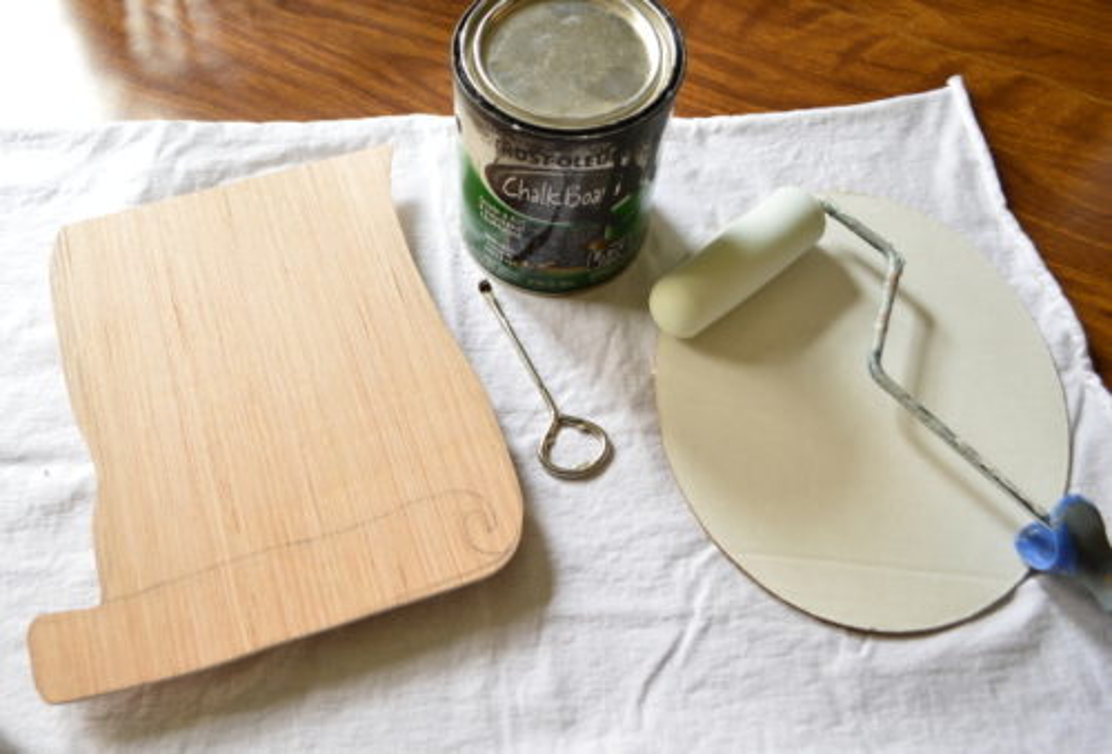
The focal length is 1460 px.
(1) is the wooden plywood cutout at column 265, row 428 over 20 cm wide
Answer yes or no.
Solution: Yes
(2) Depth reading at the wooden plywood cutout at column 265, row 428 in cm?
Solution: 75.0
